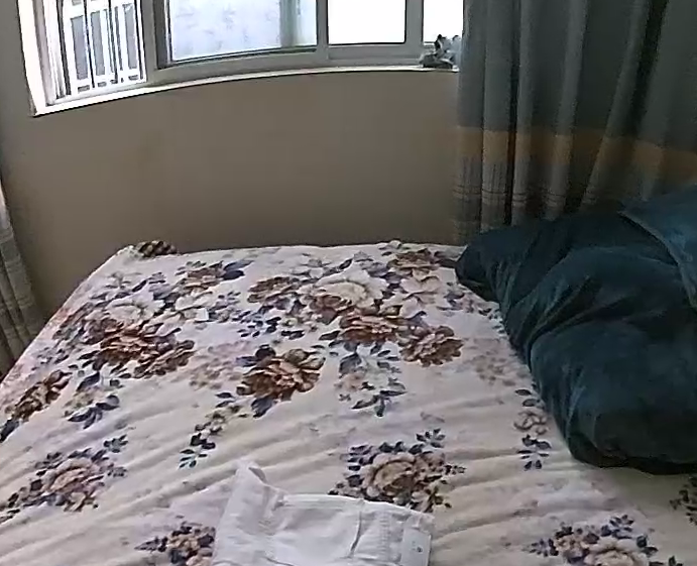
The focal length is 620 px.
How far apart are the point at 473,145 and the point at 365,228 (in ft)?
1.454

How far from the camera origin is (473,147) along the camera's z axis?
5.830 ft

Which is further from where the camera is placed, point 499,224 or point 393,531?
point 499,224

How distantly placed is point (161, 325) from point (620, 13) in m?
1.498

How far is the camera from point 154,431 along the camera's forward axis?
1.105 metres

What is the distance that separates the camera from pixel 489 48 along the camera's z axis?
162.9cm

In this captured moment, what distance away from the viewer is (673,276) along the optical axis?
1.042 metres

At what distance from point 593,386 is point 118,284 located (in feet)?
4.290

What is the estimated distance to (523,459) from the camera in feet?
3.249

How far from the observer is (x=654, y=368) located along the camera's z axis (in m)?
0.922

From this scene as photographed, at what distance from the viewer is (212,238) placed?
6.781 ft

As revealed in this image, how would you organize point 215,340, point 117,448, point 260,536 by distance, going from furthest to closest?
point 215,340, point 117,448, point 260,536

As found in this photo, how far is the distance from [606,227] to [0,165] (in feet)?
6.517

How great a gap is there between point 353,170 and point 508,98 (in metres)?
0.520

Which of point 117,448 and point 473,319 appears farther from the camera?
point 473,319

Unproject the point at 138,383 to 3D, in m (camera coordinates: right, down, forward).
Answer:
(-0.447, 0.192, 1.253)

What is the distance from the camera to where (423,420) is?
109.5cm

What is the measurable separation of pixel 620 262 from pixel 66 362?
1.230 metres

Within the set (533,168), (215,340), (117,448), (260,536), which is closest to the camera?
(260,536)

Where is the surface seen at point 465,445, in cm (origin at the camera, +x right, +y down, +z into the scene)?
(20.3, 27.9, 103.4)

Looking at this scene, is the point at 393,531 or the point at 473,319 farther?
the point at 473,319

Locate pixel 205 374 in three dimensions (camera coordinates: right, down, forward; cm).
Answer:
(-29.9, 18.0, 126.0)

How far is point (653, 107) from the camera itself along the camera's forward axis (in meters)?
1.628
